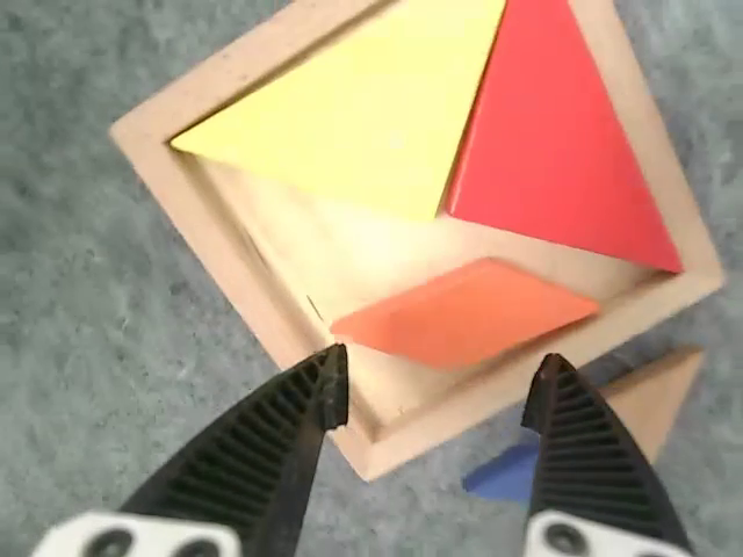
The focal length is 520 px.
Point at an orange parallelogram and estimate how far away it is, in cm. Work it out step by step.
Position in the image: (464, 311)
Opposite edges: (445, 273), (482, 360)
Size in pixels = √((482 − 445)² + (360 − 273)²) = 95 px
True size ≈ 2.8 cm
Distance from the camera = focal length × true size ÷ size in pixels = 520 × 2.8 ÷ 95 = 15.3 cm
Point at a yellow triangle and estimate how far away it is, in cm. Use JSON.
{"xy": [360, 111], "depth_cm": 13.1}
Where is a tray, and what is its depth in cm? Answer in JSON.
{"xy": [145, 137], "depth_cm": 12.9}
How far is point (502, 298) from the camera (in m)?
0.15
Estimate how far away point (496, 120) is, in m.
0.13
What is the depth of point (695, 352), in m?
0.16
